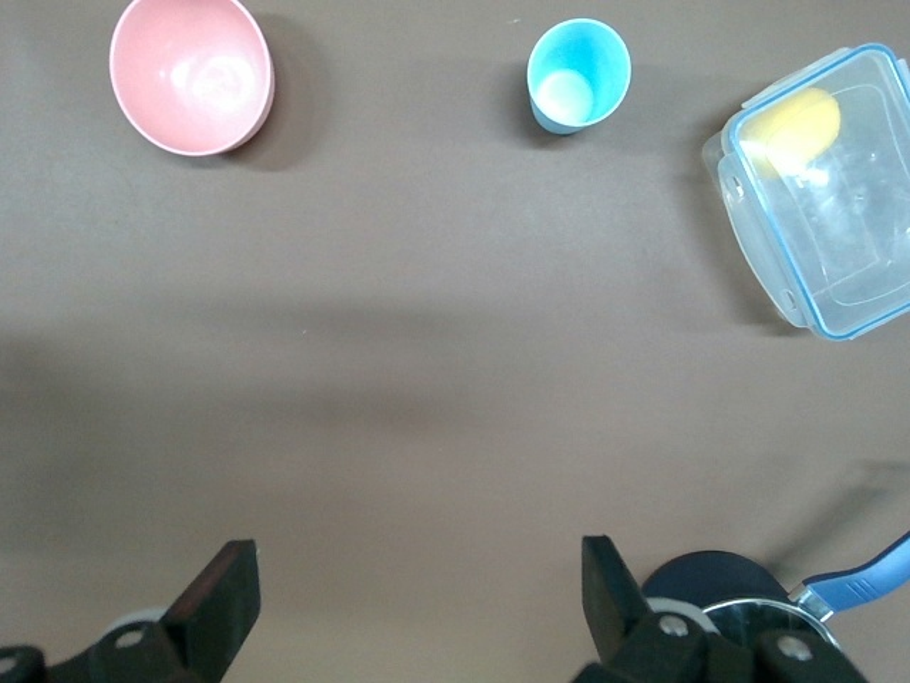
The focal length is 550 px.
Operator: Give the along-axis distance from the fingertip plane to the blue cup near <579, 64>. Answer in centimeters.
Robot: 34 cm
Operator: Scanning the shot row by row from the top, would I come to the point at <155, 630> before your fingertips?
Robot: no
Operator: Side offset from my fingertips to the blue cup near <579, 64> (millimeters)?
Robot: 117 mm right
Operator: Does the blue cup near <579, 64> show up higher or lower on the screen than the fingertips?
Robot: higher
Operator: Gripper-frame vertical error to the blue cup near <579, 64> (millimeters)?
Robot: 261 mm up
